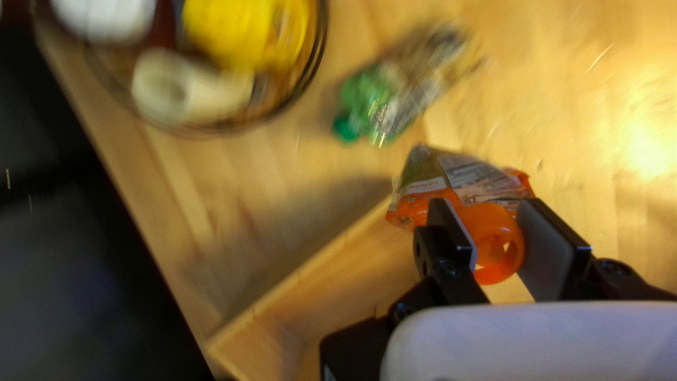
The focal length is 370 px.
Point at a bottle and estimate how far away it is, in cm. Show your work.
Position in the image: (391, 90)
Edges: (339, 137), (459, 30)
Span in the image = √((459 - 339)² + (137 - 30)²) = 161 px
True span ≈ 14.5 cm
Distance = focal length × true span / span in the image = 370 × 14.5 / 161 = 33.3 cm
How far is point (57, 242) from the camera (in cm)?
53.7
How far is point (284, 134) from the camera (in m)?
0.409
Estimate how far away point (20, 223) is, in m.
0.498
